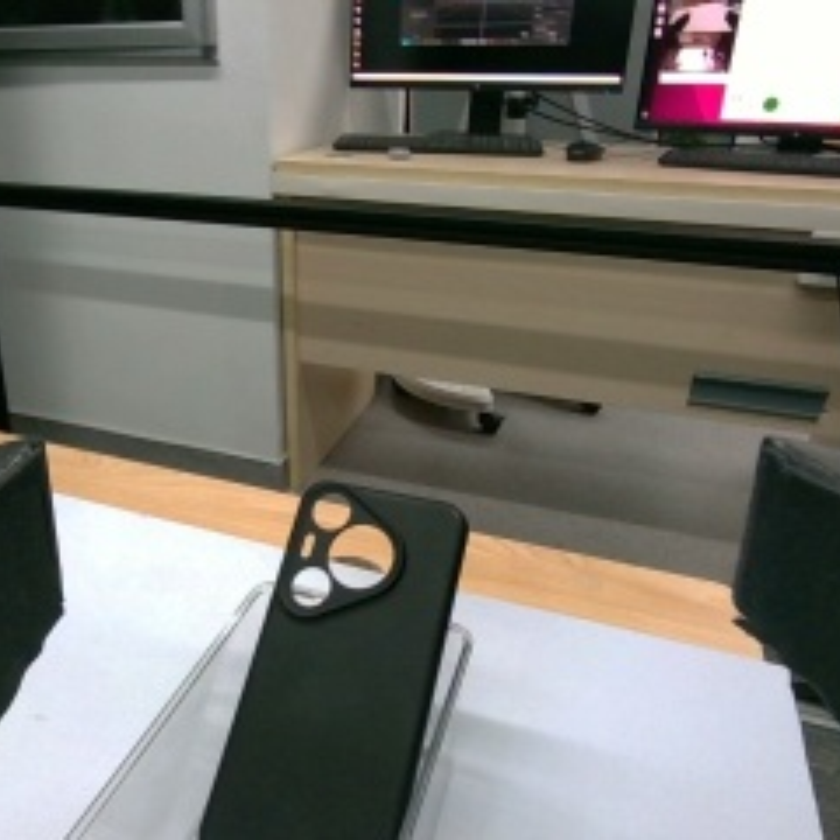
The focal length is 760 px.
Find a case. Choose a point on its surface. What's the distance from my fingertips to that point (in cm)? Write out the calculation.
Where the fingertips would meet: pixel (390, 463), depth ≈ 11.2 cm
Case: pixel (334, 673), depth ≈ 31.1 cm
Ahead = object depth − fingertip depth = 31.1 − 11.2 = 19.9 cm
Right of the fingertips ≈ -0.7 cm
Down from the fingertips ≈ 9.8 cm
Distance = √(ahead² + right² + down²) = √(19.9² + (-0.7)² + 9.8²) = 22.2 cm
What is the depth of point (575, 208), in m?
1.31
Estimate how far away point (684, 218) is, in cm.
125.2
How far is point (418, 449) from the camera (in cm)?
200.5
